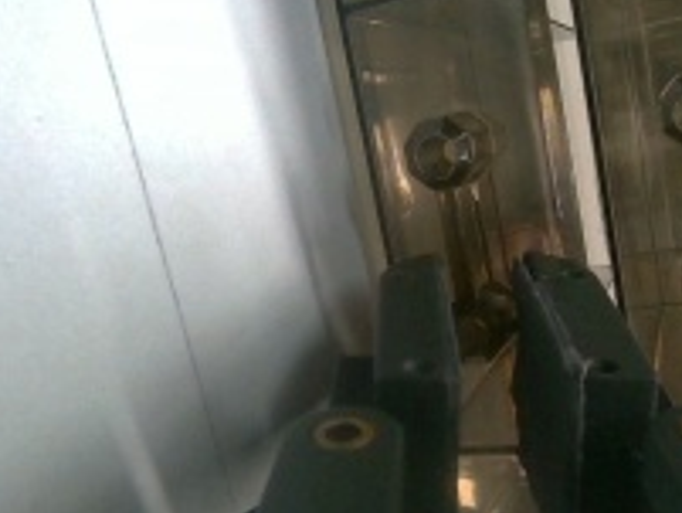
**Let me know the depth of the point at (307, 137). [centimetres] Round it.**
Maybe 11 centimetres.

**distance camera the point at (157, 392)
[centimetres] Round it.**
8 centimetres, roughly.

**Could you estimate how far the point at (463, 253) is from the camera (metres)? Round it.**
Its depth is about 0.10 metres.

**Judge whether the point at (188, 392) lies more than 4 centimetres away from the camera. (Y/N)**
Y

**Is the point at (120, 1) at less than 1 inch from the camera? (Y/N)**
N

